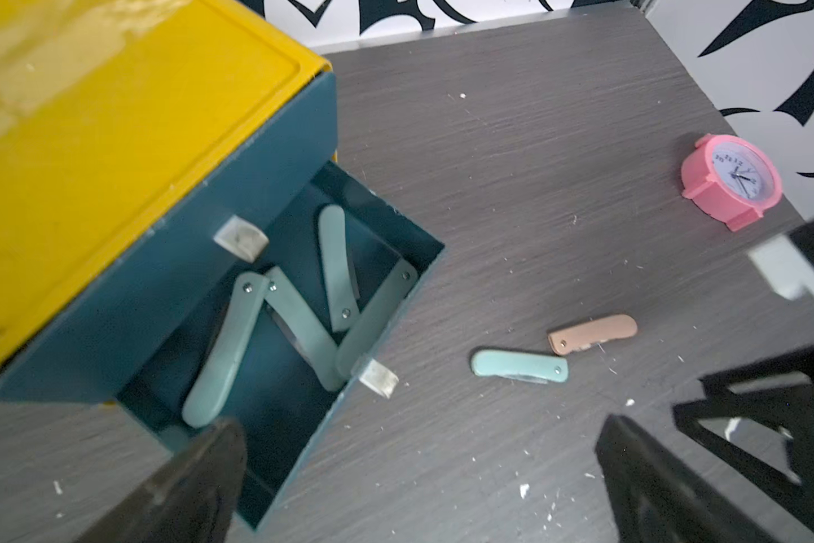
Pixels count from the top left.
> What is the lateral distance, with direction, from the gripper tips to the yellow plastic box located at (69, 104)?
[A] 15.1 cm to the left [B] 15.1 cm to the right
[A] 15.1 cm to the left
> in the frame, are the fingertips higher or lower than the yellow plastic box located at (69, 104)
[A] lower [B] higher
[A] lower
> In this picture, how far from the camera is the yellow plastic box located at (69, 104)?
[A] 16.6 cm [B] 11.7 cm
[A] 16.6 cm
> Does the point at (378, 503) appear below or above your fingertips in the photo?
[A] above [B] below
[B] below
